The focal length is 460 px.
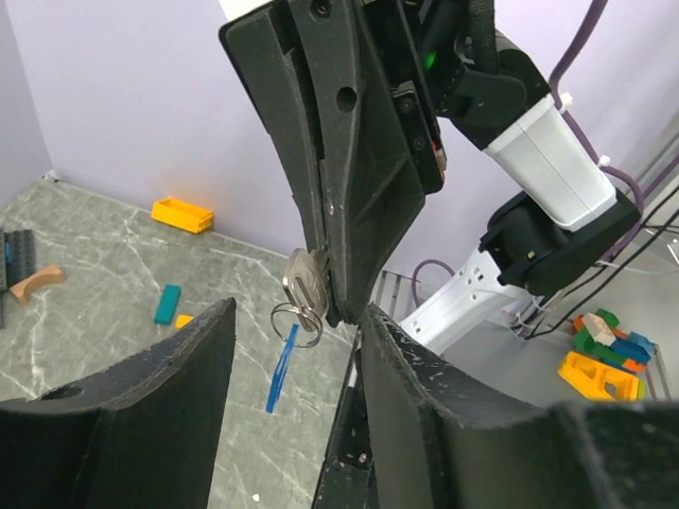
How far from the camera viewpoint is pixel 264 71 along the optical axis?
0.178 metres

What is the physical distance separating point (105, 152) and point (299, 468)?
2.230 feet

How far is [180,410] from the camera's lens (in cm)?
8.7

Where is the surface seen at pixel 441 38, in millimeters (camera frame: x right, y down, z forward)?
(57, -120, 257)

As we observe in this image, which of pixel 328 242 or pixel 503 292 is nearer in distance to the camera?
pixel 328 242

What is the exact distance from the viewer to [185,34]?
681 mm

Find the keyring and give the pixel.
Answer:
(295, 318)

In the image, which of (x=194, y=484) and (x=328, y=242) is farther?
(x=328, y=242)

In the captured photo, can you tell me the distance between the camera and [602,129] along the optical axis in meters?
0.675

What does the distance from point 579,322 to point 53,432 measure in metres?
0.986

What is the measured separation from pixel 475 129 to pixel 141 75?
639mm

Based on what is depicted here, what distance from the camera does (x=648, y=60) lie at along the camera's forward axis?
608 millimetres

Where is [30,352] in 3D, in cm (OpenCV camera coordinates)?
(-45.9, 14.6, 65.0)

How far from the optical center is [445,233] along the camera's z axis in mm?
831

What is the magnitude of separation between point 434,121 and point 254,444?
56.4cm

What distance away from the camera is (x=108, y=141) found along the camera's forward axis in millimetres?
848

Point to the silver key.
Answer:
[305, 278]

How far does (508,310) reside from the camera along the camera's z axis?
34.83 inches

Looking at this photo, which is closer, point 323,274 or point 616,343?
point 323,274
